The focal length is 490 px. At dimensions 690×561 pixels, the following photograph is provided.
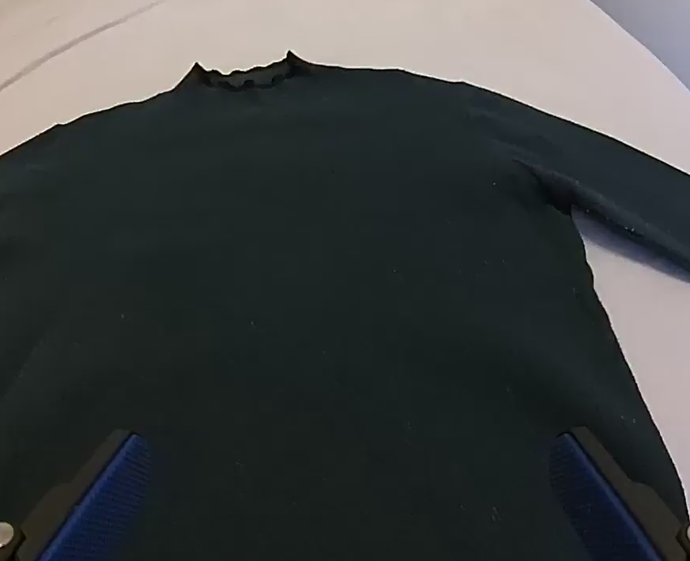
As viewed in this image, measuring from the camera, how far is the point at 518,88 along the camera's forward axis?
1.469 ft

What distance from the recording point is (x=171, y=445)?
0.228 m

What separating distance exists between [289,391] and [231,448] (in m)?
0.043

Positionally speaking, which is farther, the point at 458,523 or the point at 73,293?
the point at 73,293

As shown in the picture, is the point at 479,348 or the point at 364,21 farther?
the point at 364,21

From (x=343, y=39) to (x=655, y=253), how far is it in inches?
16.65

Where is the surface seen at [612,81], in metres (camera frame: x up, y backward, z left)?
(0.228, -0.461, -0.304)

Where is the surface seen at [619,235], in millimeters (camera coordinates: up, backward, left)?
(32, -301, -192)

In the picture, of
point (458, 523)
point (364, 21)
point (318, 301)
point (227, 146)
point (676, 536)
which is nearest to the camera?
point (676, 536)

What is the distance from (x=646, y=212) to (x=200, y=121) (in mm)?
380

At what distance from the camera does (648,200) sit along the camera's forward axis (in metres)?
0.312

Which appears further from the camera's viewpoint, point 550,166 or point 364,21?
point 364,21

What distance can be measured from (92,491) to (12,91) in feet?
2.318

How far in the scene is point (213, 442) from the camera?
0.228 m

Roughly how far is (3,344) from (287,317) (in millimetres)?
195

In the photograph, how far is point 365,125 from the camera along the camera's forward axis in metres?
0.388

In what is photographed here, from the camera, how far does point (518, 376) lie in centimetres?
24.1

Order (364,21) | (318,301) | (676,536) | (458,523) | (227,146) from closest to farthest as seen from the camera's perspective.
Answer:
(676,536) → (458,523) → (318,301) → (227,146) → (364,21)

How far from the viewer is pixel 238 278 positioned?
29.6 cm

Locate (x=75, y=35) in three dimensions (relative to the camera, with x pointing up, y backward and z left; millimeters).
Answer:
(410, -645, 451)

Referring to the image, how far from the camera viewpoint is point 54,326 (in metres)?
0.272

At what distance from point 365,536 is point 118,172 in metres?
0.334

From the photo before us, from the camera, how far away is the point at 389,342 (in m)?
0.261
